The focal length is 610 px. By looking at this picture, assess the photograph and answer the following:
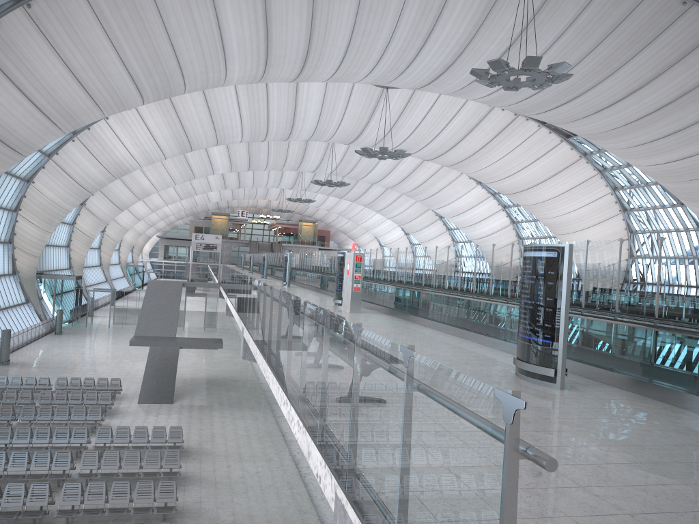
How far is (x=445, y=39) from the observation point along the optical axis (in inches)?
1143

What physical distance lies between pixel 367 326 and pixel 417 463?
38.7 feet

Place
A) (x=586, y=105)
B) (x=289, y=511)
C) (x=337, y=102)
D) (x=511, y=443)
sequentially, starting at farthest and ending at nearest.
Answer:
(x=337, y=102) → (x=586, y=105) → (x=289, y=511) → (x=511, y=443)

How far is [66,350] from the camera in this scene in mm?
37580

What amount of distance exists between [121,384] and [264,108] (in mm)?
23217

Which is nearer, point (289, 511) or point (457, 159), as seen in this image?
point (289, 511)

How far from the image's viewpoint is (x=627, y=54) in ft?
96.8

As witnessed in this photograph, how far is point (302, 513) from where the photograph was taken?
15.5m

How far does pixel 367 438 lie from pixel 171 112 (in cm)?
4212

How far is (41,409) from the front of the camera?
20.9 metres

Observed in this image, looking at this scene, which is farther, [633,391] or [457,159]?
[457,159]

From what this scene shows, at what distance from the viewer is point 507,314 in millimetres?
11472

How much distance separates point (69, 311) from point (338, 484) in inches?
1988

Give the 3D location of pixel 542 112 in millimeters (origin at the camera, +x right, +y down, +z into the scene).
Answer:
(11589, -8964, 36380)

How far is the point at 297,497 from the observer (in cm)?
1651

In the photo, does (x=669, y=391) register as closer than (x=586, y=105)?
Yes

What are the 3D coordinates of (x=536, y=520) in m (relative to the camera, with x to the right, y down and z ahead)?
(1.10, 1.52, 3.56)

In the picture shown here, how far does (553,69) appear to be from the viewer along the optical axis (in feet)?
74.6

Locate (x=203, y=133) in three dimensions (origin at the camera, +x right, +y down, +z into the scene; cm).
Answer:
(-1094, -966, 4543)

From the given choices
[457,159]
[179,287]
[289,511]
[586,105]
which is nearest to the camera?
[289,511]

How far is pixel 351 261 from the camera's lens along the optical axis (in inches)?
723

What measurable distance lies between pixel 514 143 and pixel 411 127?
835 centimetres

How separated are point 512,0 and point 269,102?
2115 cm
